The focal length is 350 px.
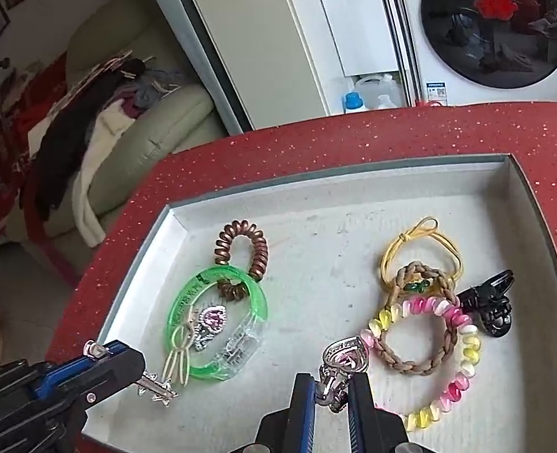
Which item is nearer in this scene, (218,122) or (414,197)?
(414,197)

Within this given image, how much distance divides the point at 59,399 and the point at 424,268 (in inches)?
7.68

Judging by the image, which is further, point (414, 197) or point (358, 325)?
point (414, 197)

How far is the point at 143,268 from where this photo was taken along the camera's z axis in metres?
0.279

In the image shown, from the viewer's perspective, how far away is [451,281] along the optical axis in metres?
0.174

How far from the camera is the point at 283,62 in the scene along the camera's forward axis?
92.8 centimetres

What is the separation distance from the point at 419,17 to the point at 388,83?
305 millimetres

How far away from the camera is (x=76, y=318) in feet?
1.076

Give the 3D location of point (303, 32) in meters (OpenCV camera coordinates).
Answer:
(0.046, -0.531, 0.854)

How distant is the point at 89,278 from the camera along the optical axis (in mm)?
369

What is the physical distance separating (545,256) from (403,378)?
103 millimetres

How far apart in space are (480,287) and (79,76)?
6.071 ft

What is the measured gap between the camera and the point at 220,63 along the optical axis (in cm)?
99.7

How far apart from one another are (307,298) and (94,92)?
1.162 metres

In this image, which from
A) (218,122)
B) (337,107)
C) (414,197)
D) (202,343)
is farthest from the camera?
(218,122)

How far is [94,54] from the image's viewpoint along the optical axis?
133.4 centimetres

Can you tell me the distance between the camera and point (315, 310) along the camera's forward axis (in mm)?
209

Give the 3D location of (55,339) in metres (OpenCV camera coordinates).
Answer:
(-0.252, 0.108, 0.320)

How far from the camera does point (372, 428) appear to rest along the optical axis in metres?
0.076

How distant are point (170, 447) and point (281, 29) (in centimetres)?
95.3

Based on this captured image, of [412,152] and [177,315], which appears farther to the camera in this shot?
[412,152]

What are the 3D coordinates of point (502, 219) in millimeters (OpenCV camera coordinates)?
(150, -11, 206)

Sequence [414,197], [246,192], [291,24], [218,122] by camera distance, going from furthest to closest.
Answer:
[218,122] > [291,24] > [246,192] > [414,197]
